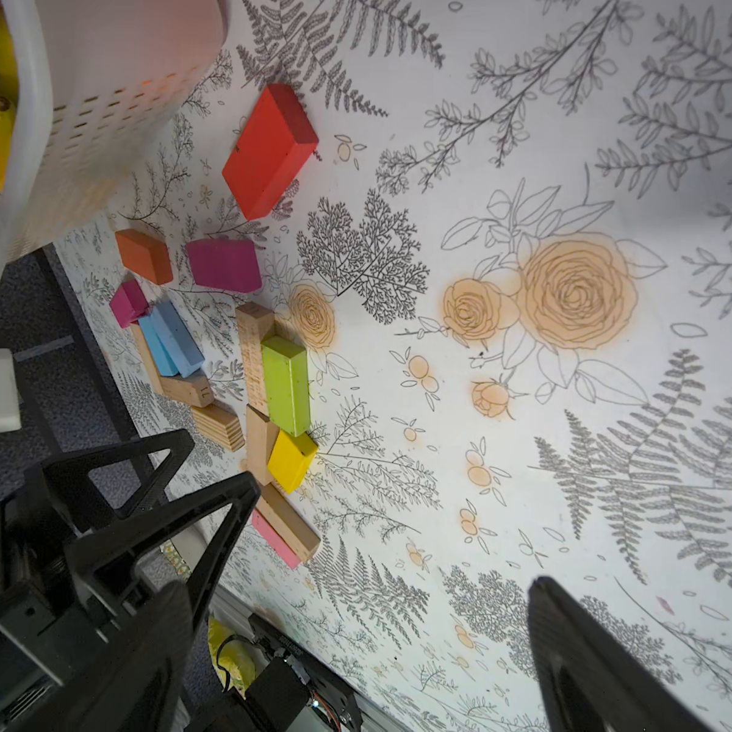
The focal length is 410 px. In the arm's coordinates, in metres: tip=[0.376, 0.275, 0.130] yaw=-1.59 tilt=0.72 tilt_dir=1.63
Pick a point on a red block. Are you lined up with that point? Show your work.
Red block: pixel (277, 141)
Spot straight below the gripper: (542, 387)
Gap right in the image ≈ -0.136 m
Gap up in the image ≈ 0.082 m
Image right, in the arm's axes = (cos(yaw), sin(yaw)) = (cos(-1.59), sin(-1.59)) = (-0.019, -1.000)
Image up, in the arm's axes = (-sin(yaw), cos(yaw)) = (1.000, -0.019)
Move = gap right × image right + gap up × image up = -0.136 × (-0.019, -1.000) + 0.082 × (1.000, -0.019) = (0.085, 0.134) m
New position = tip + move = (0.376, 0.275) + (0.085, 0.134) = (0.461, 0.409) m
Distance to move = √(0.085² + 0.134²) = 0.159 m
Lined up (within 0.02 m)? 0.159 ≥ 0.02, so no
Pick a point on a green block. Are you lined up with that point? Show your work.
Green block: pixel (285, 359)
Spot straight below the gripper: (542, 387)
Gap right in the image ≈ -0.147 m
Gap up in the image ≈ -0.033 m, ignoring height (the point only appears above the landing spot because of the viewpoint)
Image right, in the arm's axes = (cos(yaw), sin(yaw)) = (cos(-1.59), sin(-1.59)) = (-0.019, -1.000)
Image up, in the arm's axes = (-sin(yaw), cos(yaw)) = (1.000, -0.019)
Move = gap right × image right + gap up × image up = -0.147 × (-0.019, -1.000) + (-0.033) × (1.000, -0.019) = (-0.030, 0.148) m
New position = tip + move = (0.376, 0.275) + (-0.030, 0.148) = (0.346, 0.423) m
Distance to move = √((-0.030)² + 0.148²) = 0.151 m
Lined up (within 0.02 m)? 0.151 ≥ 0.02, so no
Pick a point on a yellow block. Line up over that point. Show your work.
Yellow block: pixel (294, 451)
Spot straight below the gripper: (542, 387)
Gap right in the image ≈ -0.149 m
Gap up in the image ≈ -0.105 m
Image right, in the arm's axes = (cos(yaw), sin(yaw)) = (cos(-1.59), sin(-1.59)) = (-0.019, -1.000)
Image up, in the arm's axes = (-sin(yaw), cos(yaw)) = (1.000, -0.019)
Move = gap right × image right + gap up × image up = -0.149 × (-0.019, -1.000) + (-0.105) × (1.000, -0.019) = (-0.102, 0.151) m
New position = tip + move = (0.376, 0.275) + (-0.102, 0.151) = (0.274, 0.426) m
Distance to move = √((-0.102)² + 0.151²) = 0.182 m
Already lined up (within 0.02 m)? 0.182 ≥ 0.02, so no
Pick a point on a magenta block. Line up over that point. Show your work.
Magenta block: pixel (127, 303)
Spot straight below the gripper: (542, 387)
Gap right in the image ≈ -0.383 m
Gap up in the image ≈ -0.055 m, ignoring height (the point only appears above the landing spot because of the viewpoint)
Image right, in the arm's axes = (cos(yaw), sin(yaw)) = (cos(-1.59), sin(-1.59)) = (-0.019, -1.000)
Image up, in the arm's axes = (-sin(yaw), cos(yaw)) = (1.000, -0.019)
Move = gap right × image right + gap up × image up = -0.383 × (-0.019, -1.000) + (-0.055) × (1.000, -0.019) = (-0.048, 0.384) m
New position = tip + move = (0.376, 0.275) + (-0.048, 0.384) = (0.328, 0.659) m
Distance to move = √((-0.048)² + 0.384²) = 0.387 m
Already lined up (within 0.02 m)? 0.387 ≥ 0.02, so no
